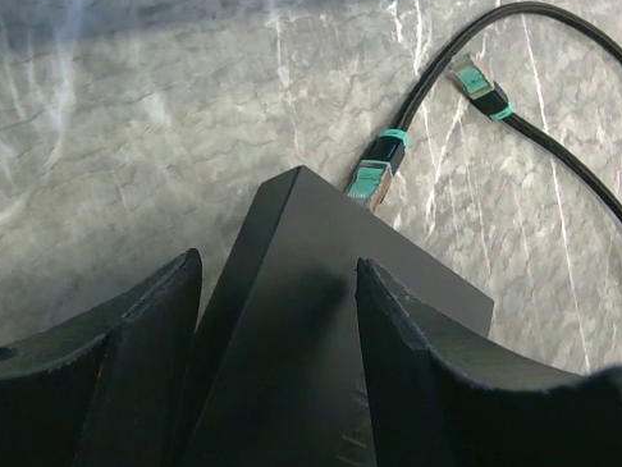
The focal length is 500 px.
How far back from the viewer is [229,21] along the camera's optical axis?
0.18 meters

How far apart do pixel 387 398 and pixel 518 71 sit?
0.25m

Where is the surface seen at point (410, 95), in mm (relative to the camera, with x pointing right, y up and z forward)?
(44, 62, 224)

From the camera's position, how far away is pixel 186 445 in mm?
120

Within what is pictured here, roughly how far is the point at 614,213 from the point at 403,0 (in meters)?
0.20

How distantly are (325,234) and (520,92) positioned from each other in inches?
7.53

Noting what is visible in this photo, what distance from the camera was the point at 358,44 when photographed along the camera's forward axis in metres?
0.21

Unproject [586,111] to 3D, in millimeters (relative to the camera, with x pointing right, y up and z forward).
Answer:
(181, 80, 328)

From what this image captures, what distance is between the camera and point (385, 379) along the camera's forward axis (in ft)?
0.34

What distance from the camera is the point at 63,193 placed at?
0.14m

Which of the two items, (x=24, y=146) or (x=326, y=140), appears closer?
(x=24, y=146)

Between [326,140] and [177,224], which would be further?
[326,140]

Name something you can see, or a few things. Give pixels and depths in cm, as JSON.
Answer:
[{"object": "switch", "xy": [298, 230], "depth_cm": 14.7}]

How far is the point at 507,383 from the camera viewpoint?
6.3 cm

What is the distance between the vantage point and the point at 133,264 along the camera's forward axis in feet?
0.47

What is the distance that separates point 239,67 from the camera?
17.5 cm

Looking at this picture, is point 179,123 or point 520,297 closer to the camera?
point 179,123

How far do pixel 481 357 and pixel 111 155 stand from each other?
0.12 m
